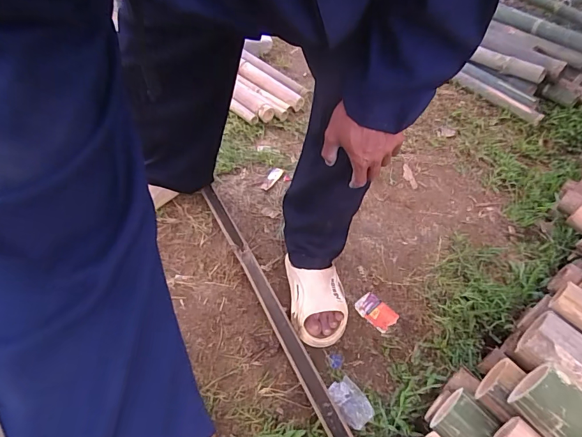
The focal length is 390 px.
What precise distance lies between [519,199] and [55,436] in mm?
1245

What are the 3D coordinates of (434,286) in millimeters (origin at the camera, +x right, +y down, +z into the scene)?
(333, 158, 891)

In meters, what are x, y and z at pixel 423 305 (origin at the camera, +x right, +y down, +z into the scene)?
(0.298, 0.194, 0.863)

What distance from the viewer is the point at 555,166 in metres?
1.27

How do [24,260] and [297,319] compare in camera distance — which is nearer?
[24,260]

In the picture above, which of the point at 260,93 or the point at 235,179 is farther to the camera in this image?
the point at 260,93

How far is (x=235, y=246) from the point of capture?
0.91 metres

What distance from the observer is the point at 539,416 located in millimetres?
433

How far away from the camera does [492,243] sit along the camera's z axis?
1.01m

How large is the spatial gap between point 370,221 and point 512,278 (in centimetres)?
37.4

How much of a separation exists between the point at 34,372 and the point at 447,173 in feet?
3.94

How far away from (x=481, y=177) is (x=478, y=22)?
96.5 cm

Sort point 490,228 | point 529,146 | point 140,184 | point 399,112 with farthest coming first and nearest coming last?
point 529,146, point 490,228, point 399,112, point 140,184

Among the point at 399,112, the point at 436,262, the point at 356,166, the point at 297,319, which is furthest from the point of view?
the point at 436,262

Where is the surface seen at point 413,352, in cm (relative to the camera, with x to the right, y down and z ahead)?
(25.1, 27.4, 78.8)

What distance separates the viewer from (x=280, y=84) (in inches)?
55.29

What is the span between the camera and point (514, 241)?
1.02 m

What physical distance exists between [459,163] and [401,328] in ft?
2.24

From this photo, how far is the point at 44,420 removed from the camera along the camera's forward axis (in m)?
0.25

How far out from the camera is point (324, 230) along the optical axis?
0.77 metres

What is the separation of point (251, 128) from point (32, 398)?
114.3 cm

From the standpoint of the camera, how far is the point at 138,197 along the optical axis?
0.899 feet

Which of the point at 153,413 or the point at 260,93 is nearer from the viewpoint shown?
the point at 153,413
